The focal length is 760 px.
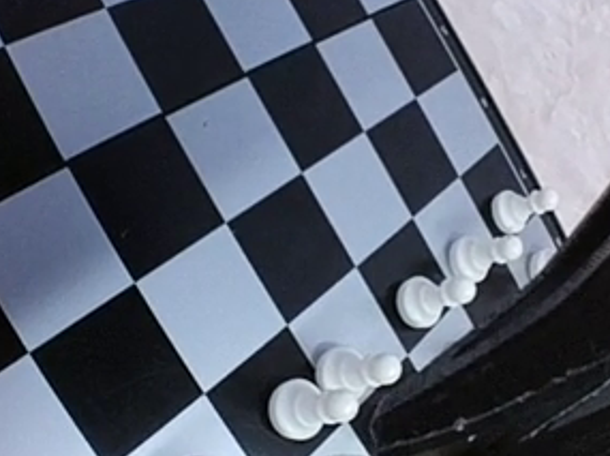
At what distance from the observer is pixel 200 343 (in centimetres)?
18.4

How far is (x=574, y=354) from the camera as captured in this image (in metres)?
0.083

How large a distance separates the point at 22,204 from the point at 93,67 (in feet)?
0.135

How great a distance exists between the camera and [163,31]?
0.198 m

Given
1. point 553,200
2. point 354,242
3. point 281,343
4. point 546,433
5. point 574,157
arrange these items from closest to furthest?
point 546,433, point 281,343, point 354,242, point 553,200, point 574,157

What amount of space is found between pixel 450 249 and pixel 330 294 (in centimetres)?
5.6

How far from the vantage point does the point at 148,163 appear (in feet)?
0.612

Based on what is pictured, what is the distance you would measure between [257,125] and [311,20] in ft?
0.154

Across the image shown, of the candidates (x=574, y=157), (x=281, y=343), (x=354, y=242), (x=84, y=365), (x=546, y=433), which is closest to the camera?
(x=546, y=433)

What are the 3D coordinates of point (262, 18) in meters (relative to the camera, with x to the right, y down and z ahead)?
(-0.013, -0.063, 0.221)

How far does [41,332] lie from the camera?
16.0 cm

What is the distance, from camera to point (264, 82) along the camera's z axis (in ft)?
0.708

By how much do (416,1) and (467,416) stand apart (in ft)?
0.699

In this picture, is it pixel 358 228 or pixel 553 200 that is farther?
pixel 553 200

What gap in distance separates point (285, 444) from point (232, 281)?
44 millimetres

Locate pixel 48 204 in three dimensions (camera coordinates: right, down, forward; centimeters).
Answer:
(-5.9, -0.5, 16.7)

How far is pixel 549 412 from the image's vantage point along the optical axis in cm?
9.2

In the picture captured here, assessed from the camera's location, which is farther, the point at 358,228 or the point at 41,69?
the point at 358,228

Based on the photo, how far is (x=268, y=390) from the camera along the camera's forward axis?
19.2cm

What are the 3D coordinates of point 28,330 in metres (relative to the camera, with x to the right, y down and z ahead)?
(-0.060, 0.023, 0.158)

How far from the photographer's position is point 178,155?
192 millimetres

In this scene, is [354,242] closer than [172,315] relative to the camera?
No

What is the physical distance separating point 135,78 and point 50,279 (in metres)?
0.058
